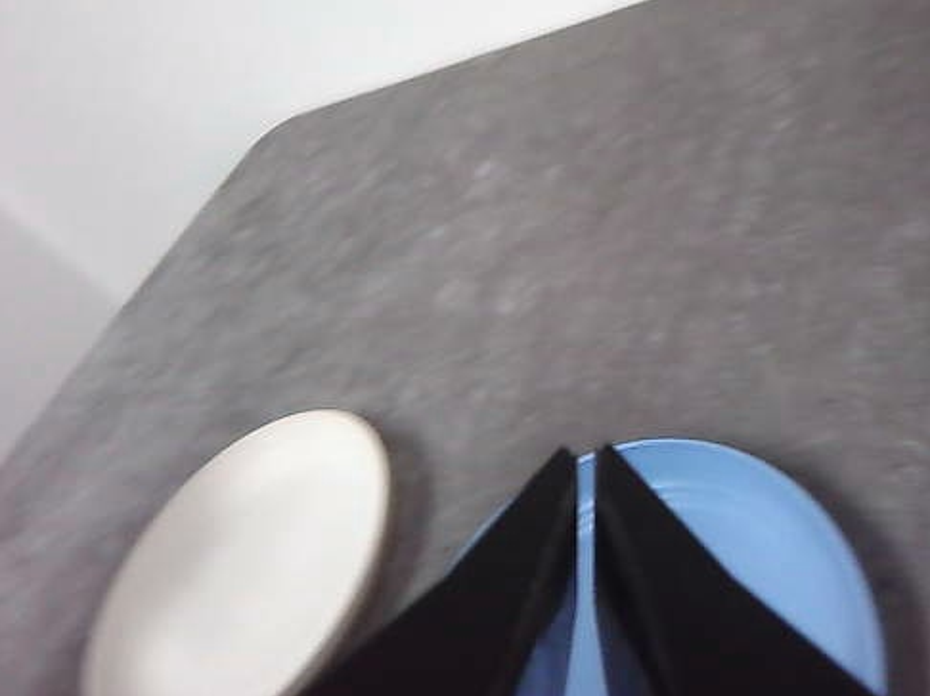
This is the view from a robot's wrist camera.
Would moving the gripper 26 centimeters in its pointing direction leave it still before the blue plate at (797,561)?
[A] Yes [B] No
B
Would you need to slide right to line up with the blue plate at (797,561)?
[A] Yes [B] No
A
